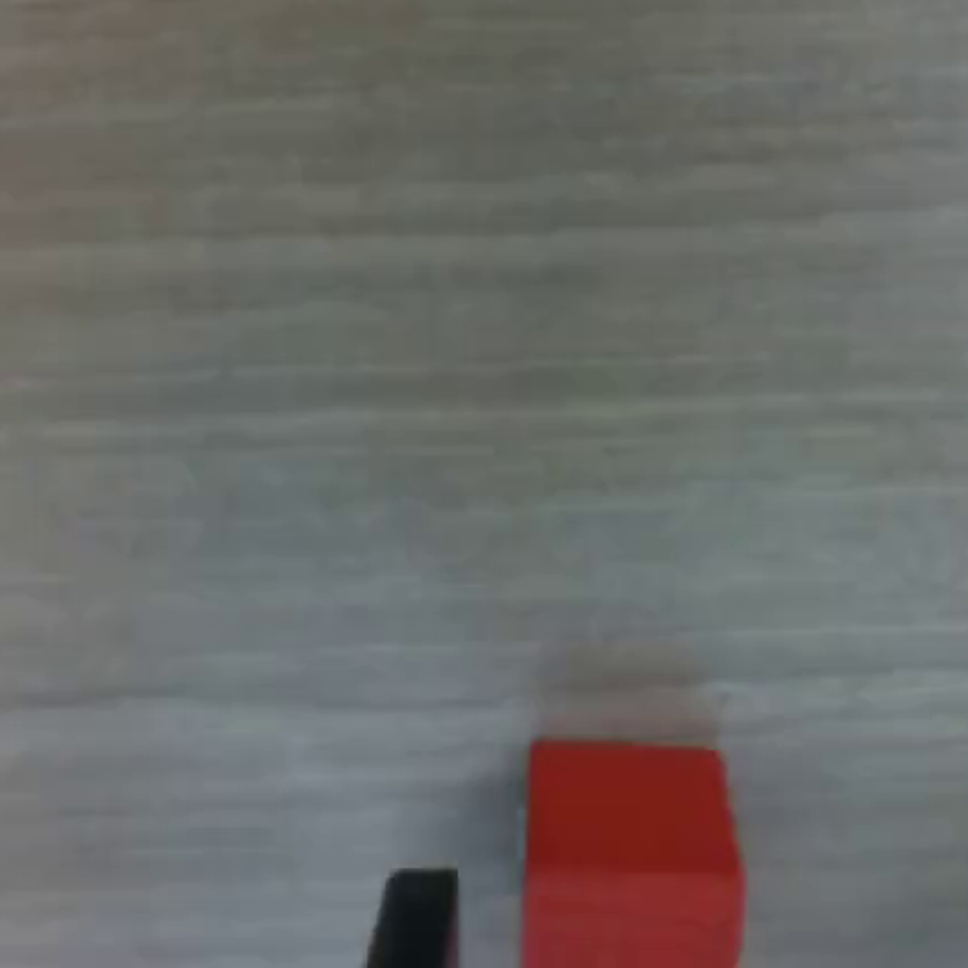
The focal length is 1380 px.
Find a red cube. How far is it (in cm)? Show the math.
Location: (635, 867)
Edge pixels: (529, 854), (737, 854)
Apparent size = 737 − 529 = 208 px
Physical size ≈ 2.4 cm
Distance from the camera = focal length × physical size ÷ apparent size = 1380 × 2.4 ÷ 208 = 15.9 cm
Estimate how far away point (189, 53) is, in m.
0.151
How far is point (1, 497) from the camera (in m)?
0.169
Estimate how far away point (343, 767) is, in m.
0.182
